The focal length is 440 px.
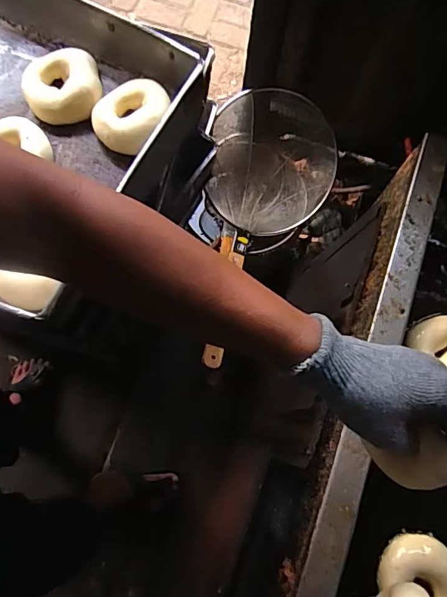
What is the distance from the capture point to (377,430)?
345 millimetres

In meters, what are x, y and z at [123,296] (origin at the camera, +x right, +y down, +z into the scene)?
(-0.075, -0.002, 0.323)

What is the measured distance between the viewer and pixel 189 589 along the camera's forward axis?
95.6 centimetres

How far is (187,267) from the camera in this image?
30.7 centimetres

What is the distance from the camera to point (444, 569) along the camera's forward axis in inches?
20.22

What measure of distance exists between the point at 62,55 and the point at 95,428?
0.995m

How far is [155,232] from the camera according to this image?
0.300 metres

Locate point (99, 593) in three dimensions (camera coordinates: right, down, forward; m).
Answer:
(-0.306, 0.723, 1.049)

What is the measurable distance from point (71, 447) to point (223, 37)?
5.554ft

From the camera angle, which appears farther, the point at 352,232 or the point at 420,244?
the point at 352,232

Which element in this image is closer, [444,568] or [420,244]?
[444,568]

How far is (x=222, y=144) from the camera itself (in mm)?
1110

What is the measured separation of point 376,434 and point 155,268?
0.699 ft

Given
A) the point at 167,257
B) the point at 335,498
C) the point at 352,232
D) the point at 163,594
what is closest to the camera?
the point at 167,257

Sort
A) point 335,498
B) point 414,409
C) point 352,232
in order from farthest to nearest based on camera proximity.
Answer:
point 352,232
point 335,498
point 414,409

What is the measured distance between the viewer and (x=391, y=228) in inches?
24.89

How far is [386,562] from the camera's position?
52.4 cm

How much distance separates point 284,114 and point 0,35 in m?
0.746

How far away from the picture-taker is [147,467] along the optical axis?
1.185 m

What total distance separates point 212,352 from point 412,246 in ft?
1.181

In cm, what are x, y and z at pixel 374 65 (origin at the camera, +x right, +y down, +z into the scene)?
(35.8, -55.4, 108.1)

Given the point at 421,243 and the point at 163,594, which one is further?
the point at 163,594

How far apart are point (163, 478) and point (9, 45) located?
1.011 m
